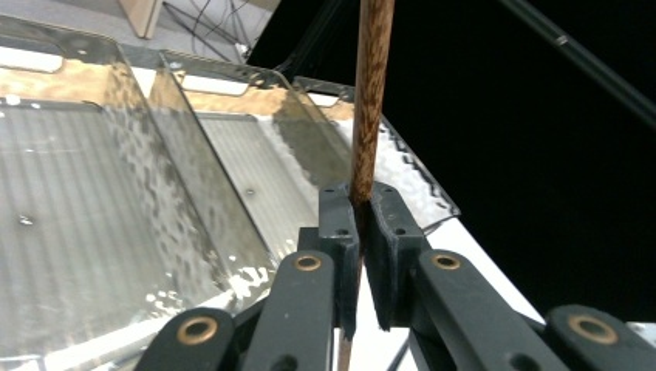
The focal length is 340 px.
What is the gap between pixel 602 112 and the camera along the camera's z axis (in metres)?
0.957

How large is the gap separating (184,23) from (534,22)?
160.7 centimetres

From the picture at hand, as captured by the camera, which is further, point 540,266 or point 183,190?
point 540,266

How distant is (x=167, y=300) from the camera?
248mm

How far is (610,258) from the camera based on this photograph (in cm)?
101.2

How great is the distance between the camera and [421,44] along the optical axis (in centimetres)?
122.5

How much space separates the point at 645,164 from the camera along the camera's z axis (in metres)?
0.923

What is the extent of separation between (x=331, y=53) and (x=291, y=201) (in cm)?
124.4

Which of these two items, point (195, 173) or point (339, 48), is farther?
point (339, 48)

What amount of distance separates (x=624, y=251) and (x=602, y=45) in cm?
60.2

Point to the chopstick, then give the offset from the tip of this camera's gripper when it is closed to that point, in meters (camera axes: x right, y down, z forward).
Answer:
(370,93), offset (0.001, -0.030, -0.033)

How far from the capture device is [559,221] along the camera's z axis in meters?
1.071

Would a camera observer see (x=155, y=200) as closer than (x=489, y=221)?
Yes

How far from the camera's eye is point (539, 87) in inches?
40.84

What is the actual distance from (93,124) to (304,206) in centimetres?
22.9

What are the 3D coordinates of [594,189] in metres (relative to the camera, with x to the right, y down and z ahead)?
(0.803, 0.010, 1.001)

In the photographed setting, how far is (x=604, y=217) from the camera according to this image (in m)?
1.002

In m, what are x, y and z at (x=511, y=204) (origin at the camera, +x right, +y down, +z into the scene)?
(0.629, 0.065, 1.146)
